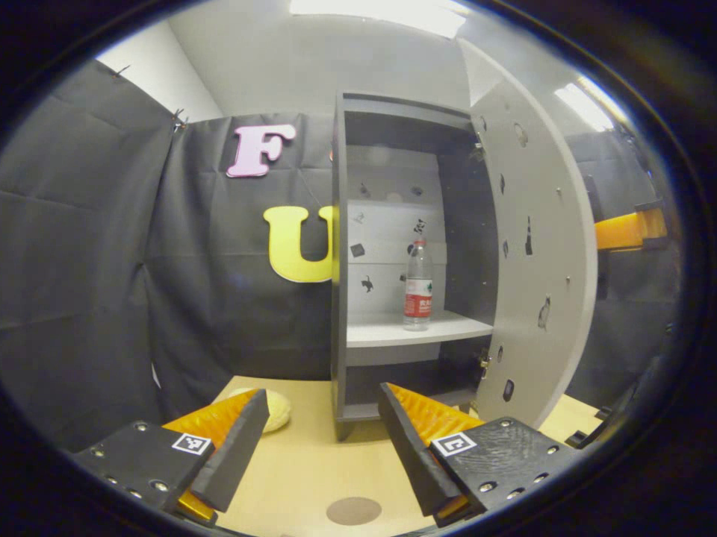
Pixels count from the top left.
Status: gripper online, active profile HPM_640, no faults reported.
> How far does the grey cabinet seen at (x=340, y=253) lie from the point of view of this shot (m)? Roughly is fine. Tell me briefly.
0.42 metres.
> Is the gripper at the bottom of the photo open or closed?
Open
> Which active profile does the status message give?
HPM_640
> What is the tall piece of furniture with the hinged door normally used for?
Storing things
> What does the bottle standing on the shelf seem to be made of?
Clear plastic
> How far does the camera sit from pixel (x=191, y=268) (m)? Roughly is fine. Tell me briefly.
It's about 0.72 metres away.
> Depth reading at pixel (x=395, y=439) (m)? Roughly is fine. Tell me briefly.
Close to 0.10 metres.
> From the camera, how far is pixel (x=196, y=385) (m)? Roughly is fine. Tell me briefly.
Around 0.70 metres.
